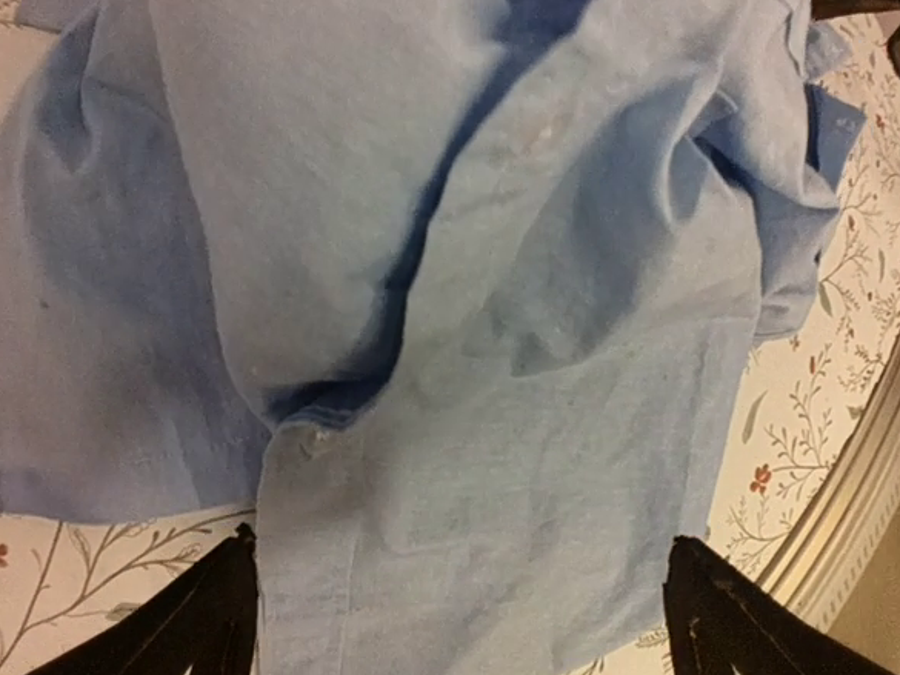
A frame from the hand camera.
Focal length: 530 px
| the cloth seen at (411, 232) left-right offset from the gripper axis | 8 mm to the left. |
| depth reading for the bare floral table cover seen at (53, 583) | 127 mm. |
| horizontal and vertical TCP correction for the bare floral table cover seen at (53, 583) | 142 mm to the left; 55 mm down. |
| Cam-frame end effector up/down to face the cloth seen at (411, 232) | Up. |
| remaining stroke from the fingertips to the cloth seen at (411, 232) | 17 mm. |
